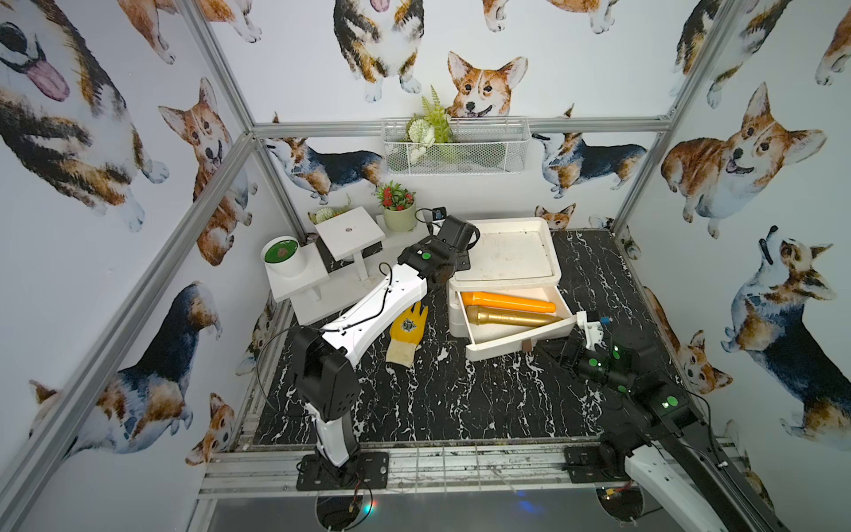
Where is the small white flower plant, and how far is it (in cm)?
(323, 214), 106.9 cm
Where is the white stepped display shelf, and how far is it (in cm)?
(310, 293), 100.5 cm
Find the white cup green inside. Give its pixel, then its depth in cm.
(284, 255), 86.9 cm
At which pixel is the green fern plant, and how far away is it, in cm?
(434, 125), 82.4 cm
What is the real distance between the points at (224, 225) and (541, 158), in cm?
92.1
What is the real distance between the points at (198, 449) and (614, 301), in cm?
116.2
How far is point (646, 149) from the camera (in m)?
1.03
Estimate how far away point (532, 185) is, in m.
1.14
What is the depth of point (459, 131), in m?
0.94
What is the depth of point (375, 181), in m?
1.10
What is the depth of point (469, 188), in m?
1.13
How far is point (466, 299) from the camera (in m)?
0.81
